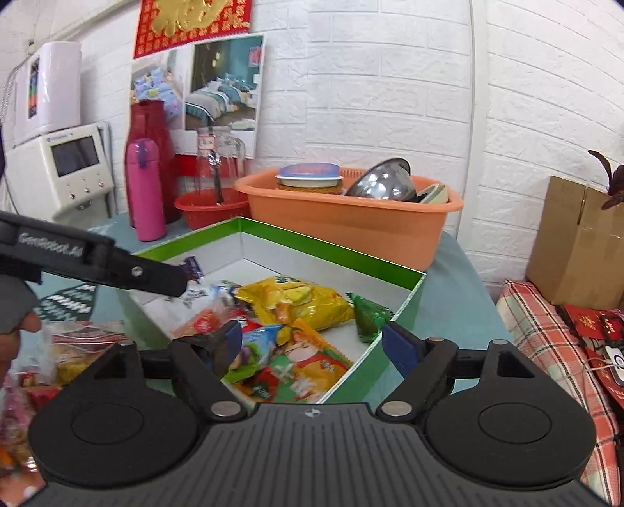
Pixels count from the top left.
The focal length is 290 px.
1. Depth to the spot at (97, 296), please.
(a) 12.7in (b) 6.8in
(a) 12.7in
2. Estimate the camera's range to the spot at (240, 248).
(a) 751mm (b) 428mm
(b) 428mm
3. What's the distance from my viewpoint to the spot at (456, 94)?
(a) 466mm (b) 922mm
(a) 466mm
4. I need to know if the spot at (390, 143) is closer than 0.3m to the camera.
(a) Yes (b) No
(b) No
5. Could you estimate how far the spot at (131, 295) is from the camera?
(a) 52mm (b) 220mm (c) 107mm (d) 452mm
(b) 220mm
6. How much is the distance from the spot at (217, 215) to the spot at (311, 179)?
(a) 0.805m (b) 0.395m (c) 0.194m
(c) 0.194m
